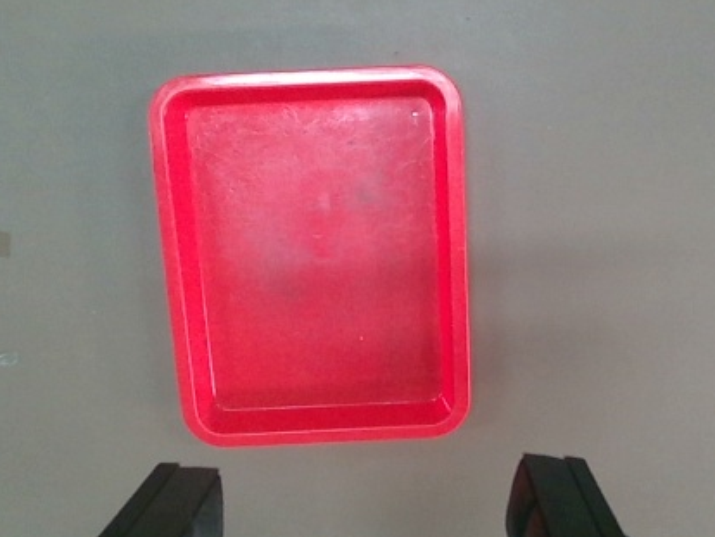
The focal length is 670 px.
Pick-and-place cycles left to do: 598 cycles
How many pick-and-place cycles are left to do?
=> There are 598 cycles left to do.
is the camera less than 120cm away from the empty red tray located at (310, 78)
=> Yes
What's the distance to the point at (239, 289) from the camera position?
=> About 63.1cm
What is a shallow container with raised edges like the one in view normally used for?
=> It is normally used for holding or carrying small items together.
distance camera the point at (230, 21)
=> About 58.4cm
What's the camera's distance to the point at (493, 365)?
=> About 63.0cm
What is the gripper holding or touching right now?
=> The gripper isn't holding or touching anything that can be seen.
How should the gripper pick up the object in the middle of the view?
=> Grip it by the rim and keep it level.
